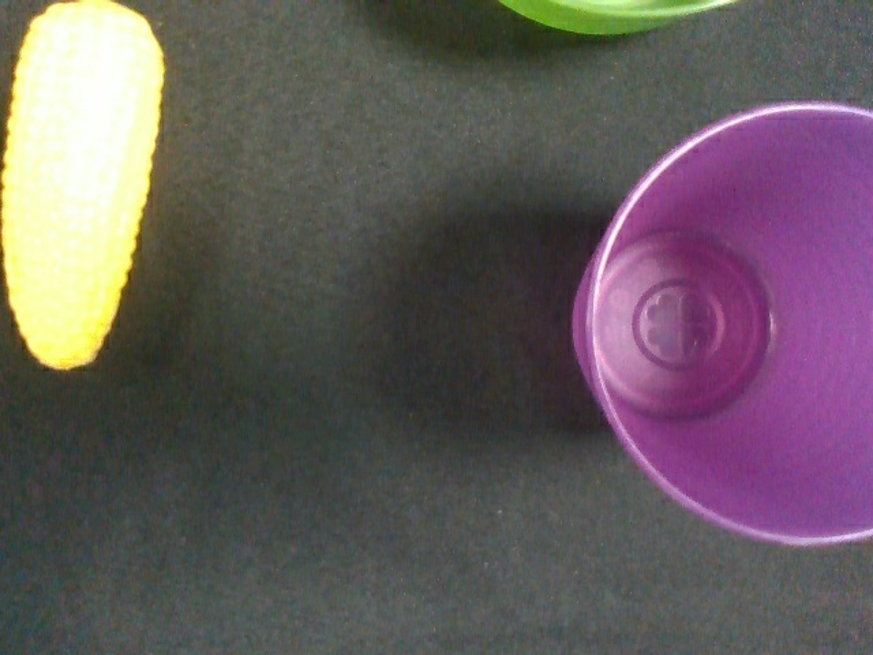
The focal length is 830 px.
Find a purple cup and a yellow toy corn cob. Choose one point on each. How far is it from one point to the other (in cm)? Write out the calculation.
Purple cup: pixel (745, 328), depth ≈ 22.3 cm
Yellow toy corn cob: pixel (79, 178), depth ≈ 20.3 cm
Offset across the image ≈ 17.3 cm
Depth offset = 22.3 - 20.3 = 2.0 cm
Distance = √(offset across the image² + depth offset²) = √(17.3² + 2.0²) = 17.4 cm
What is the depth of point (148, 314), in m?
0.231
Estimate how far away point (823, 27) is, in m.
0.227
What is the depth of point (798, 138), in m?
0.151
